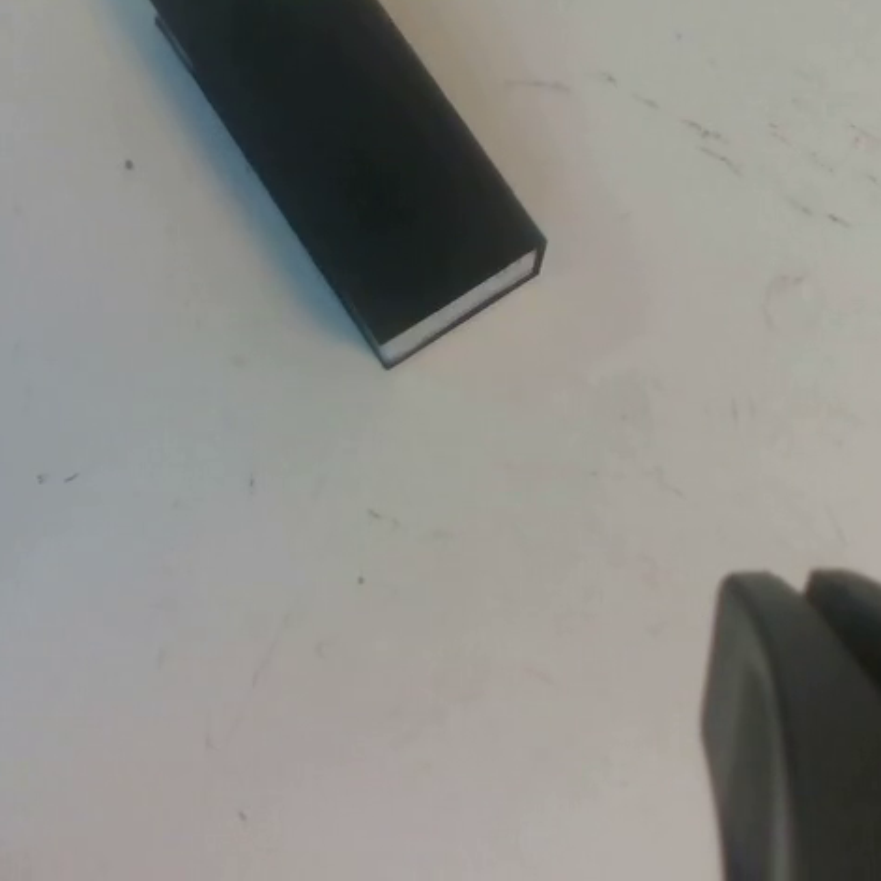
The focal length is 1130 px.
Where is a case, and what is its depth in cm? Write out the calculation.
Pixel: (345, 141)
Edges: (261, 181), (427, 70)
Span in pixels = √((427 − 261)² + (181 − 70)²) = 200 px
Physical span ≈ 7.0 cm
Depth = focal length × physical span / span in pixels = 1130 × 7.0 / 200 = 39.5 cm
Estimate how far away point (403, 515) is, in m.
0.420
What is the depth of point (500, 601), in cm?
41.1
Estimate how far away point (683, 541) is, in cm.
40.6
